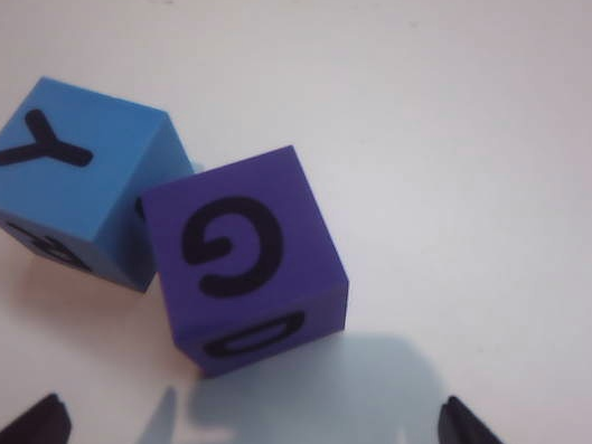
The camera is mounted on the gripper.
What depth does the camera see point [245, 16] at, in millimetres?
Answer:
approximately 262 millimetres
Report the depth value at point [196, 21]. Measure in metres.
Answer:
approximately 0.262 metres
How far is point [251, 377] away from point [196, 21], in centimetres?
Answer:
approximately 18.1 centimetres
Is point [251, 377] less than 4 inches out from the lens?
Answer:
no
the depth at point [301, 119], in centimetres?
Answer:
approximately 23.1 centimetres
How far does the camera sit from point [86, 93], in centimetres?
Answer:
approximately 18.0 centimetres
